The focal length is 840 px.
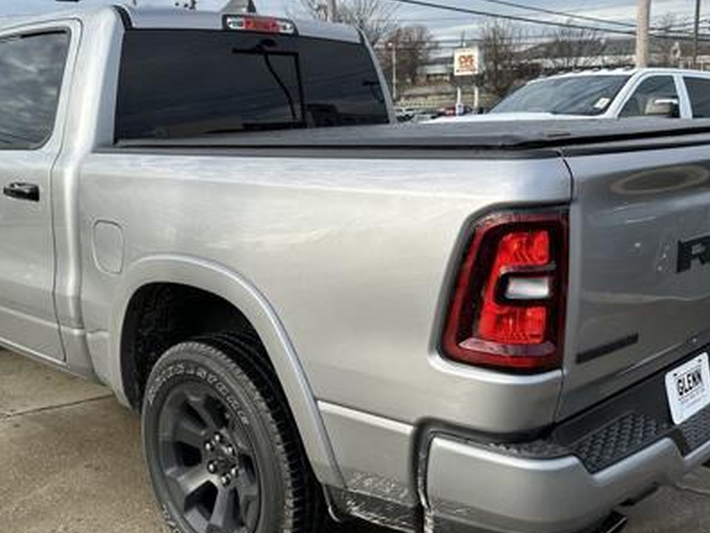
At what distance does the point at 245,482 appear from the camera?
2.63 m

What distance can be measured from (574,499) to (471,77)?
67930mm

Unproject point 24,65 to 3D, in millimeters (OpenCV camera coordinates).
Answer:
(-1419, -862, 3542)

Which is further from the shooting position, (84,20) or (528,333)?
(84,20)

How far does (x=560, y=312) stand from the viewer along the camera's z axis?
1.91 m

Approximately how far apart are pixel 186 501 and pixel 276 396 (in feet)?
2.25

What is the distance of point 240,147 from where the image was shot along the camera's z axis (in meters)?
2.57

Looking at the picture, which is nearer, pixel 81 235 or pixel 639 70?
pixel 81 235

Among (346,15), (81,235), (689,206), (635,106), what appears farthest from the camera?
(346,15)

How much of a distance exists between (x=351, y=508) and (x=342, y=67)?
8.28 feet

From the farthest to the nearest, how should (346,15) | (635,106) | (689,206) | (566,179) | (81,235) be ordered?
(346,15), (635,106), (81,235), (689,206), (566,179)

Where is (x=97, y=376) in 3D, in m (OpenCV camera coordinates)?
(-1.01, 0.43, 3.22)

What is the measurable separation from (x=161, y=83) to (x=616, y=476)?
89.9 inches

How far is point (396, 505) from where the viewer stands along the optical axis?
213cm

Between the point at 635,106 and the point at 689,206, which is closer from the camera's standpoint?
the point at 689,206

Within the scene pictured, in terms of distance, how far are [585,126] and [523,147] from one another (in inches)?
33.5

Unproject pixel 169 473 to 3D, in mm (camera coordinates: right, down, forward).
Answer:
(-660, 733, 2925)

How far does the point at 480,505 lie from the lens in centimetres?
194

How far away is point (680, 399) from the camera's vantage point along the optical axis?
2415 millimetres

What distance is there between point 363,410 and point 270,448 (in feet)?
1.41

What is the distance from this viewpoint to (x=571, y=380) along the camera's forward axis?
1975 mm

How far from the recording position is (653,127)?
260 cm

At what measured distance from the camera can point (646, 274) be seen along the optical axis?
214 cm
